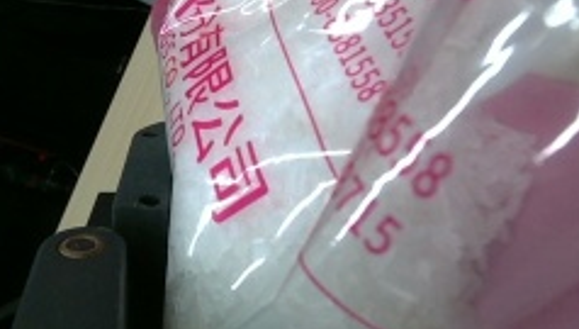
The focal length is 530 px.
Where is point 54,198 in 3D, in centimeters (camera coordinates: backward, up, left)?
(-151.0, -10.2, 70.9)

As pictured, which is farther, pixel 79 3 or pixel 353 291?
pixel 79 3

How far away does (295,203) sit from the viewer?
0.07m

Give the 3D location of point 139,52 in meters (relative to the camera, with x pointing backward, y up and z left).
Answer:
(-0.485, 0.106, 0.142)

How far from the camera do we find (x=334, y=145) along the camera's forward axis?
76mm

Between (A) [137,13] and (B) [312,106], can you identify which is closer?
(B) [312,106]

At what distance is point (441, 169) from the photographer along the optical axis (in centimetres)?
6.5

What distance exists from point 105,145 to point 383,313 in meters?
0.46

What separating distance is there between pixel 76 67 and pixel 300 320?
73.83 inches

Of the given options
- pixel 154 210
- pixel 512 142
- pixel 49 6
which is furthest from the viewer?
pixel 49 6

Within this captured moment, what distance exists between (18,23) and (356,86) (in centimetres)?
188.9

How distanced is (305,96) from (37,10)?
1.85m

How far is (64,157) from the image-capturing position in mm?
1897

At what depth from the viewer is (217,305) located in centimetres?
7.2

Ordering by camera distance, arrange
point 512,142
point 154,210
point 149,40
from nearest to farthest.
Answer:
1. point 512,142
2. point 154,210
3. point 149,40

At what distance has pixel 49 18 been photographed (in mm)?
1700

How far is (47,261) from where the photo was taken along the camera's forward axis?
70 mm

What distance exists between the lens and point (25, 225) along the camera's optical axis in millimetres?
1419

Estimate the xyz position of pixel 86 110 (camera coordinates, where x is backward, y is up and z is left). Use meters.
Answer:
(-1.805, 0.192, 0.726)

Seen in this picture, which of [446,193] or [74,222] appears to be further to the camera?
[74,222]

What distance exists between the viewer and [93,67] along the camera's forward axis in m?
1.76
